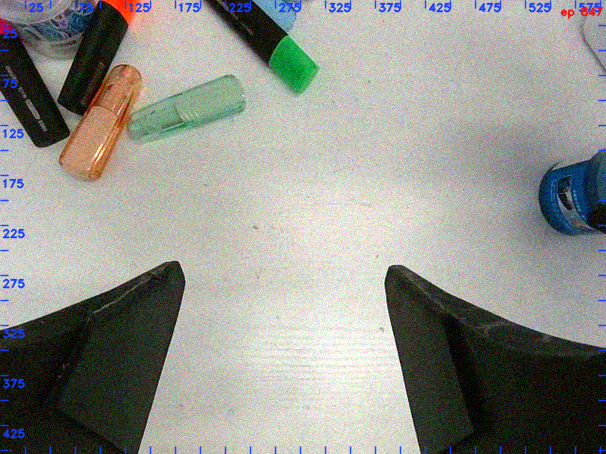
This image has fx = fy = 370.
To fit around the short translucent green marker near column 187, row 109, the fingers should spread 0.025 meters.
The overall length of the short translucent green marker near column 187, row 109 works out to 0.084 meters.
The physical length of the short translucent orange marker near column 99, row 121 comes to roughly 0.085 meters.
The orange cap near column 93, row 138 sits 0.247 meters from the camera.
